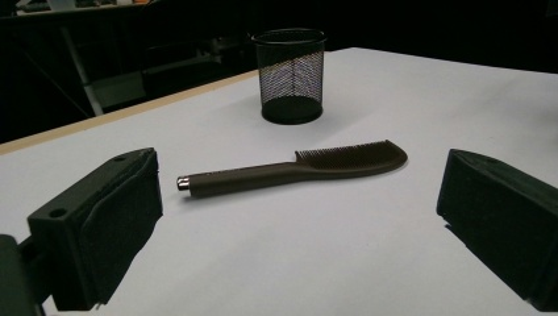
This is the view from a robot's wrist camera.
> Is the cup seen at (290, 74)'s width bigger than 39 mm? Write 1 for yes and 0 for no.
1
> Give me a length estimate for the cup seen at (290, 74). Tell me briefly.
From one end to the other, the cup seen at (290, 74) is roughly 123 mm.
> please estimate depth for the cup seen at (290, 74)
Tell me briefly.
The distance between the lens and the cup seen at (290, 74) is 322 mm.
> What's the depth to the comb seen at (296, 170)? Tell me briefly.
The comb seen at (296, 170) sits 252 mm from the camera.
